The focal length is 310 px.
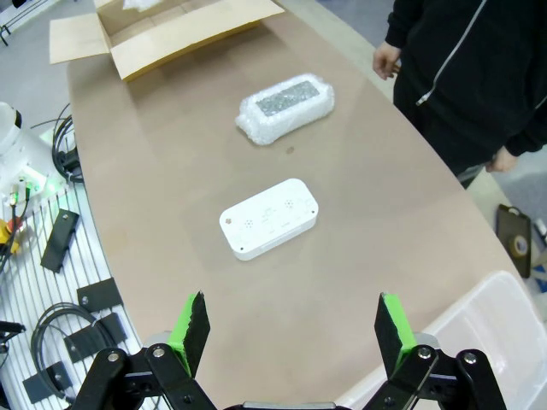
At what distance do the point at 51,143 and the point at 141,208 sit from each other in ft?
1.575

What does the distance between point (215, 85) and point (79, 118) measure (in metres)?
0.315

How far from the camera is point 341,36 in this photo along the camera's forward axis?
6.054 ft

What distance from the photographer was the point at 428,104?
0.609 meters

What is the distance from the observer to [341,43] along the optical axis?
5.965 feet

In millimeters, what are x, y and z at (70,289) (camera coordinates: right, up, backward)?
(-456, -174, -577)

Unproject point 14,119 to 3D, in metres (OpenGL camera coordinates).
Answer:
(-0.596, 0.214, -0.506)

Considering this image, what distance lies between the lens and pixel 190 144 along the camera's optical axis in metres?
0.534

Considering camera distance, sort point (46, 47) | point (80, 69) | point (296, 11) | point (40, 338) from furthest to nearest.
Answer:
1. point (46, 47)
2. point (296, 11)
3. point (80, 69)
4. point (40, 338)

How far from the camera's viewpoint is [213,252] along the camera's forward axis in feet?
1.514

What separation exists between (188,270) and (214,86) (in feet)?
1.204

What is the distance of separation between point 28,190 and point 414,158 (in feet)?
2.899

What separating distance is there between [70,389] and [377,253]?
67.7cm

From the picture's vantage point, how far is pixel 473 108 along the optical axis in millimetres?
511

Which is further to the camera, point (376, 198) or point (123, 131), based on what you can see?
point (123, 131)

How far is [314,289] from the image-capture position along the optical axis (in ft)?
1.441

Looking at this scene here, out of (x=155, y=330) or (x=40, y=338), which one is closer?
(x=155, y=330)

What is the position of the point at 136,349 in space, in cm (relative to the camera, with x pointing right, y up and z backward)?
(-27.1, -27.1, -53.0)

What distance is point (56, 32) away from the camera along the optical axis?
1.663 ft

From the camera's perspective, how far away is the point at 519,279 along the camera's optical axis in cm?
43.1

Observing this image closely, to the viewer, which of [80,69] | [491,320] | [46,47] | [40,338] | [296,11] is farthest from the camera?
[46,47]

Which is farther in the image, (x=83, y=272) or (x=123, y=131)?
(x=83, y=272)

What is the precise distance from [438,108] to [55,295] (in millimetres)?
959
